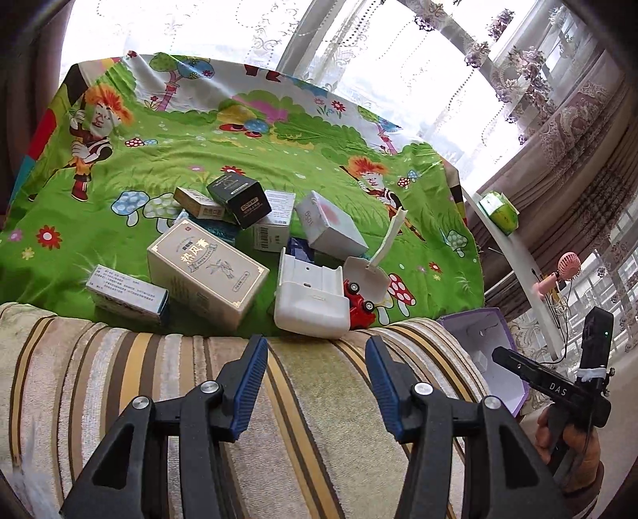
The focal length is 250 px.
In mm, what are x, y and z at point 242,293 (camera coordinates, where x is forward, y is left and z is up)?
(181, 55, -13)

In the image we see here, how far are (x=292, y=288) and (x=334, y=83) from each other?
65.8 cm

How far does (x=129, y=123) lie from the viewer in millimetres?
281

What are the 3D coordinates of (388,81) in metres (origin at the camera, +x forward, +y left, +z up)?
(0.545, -0.222, 0.587)

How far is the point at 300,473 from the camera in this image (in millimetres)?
90

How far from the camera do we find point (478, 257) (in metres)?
0.500

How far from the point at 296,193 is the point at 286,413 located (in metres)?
0.333

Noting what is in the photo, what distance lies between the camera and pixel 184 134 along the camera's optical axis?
0.359m

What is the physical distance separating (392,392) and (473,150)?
3.299 feet

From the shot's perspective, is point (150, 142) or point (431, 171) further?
point (431, 171)

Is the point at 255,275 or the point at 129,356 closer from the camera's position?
the point at 129,356

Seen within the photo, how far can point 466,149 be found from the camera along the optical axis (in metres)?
0.729

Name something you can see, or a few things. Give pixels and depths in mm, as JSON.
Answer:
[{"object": "white plastic holder", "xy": [313, 299], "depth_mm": 195}, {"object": "red toy car", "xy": [359, 304], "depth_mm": 254}, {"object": "striped cushion", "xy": [279, 399], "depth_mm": 125}, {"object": "green cloth", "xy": [279, 159], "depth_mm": 430}]

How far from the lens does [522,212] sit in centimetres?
91.0

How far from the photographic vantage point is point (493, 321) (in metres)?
0.490

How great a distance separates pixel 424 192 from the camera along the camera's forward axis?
0.534 m

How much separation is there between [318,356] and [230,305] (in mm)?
74

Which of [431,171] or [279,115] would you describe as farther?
[431,171]
